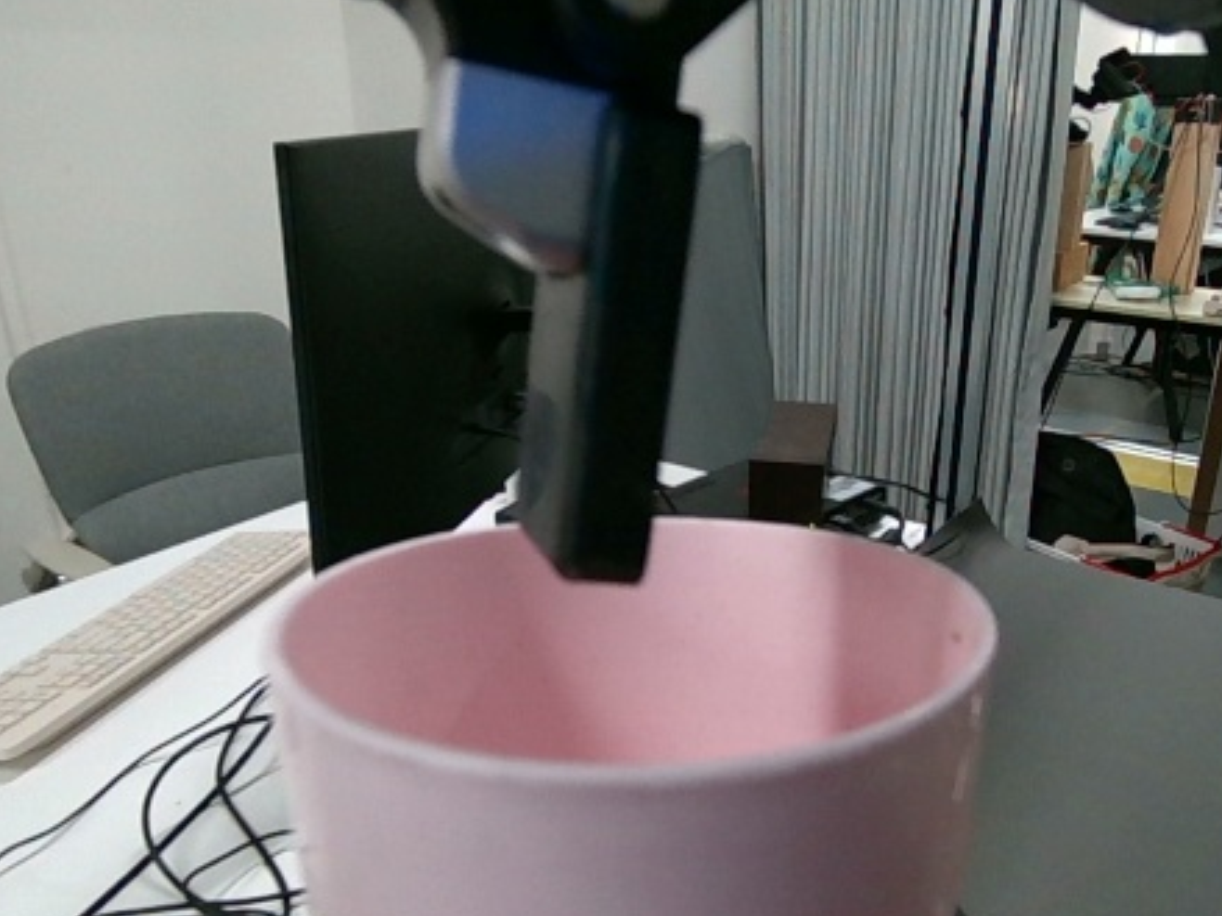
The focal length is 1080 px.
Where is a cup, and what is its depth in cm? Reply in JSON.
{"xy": [633, 836], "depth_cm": 7.4}
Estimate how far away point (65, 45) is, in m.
1.976
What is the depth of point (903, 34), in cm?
225.4
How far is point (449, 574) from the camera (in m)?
0.128
